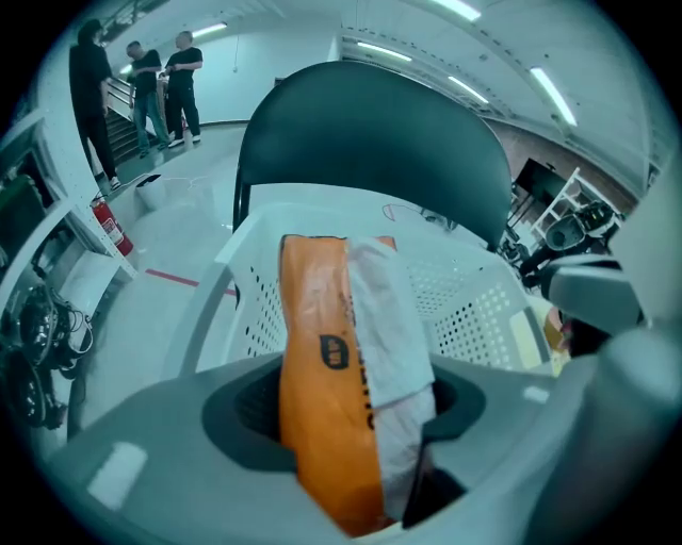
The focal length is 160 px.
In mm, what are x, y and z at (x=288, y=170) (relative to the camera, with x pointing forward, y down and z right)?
(175, -127, -73)

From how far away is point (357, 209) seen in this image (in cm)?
139.3

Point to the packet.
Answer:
(331,372)

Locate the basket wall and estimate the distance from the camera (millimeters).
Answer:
(478, 309), 227 millimeters

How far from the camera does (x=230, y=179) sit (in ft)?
4.28

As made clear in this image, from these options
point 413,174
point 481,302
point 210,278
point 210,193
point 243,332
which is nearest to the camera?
point 210,278

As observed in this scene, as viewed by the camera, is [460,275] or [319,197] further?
[319,197]

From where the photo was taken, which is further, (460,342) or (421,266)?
(460,342)

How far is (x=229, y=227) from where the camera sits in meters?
0.94

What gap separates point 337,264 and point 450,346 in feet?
1.01

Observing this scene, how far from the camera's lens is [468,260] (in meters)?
0.20

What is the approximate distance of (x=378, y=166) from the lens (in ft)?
0.62

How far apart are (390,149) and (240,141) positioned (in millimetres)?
3630

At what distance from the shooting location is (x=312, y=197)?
1366mm

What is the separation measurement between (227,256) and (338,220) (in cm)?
10.6

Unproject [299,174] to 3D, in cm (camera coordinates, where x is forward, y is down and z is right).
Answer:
(18.1, -12.4, -5.9)

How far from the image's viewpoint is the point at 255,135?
0.14 m

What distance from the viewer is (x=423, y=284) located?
235 mm

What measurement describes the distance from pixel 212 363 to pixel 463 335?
84.0 centimetres
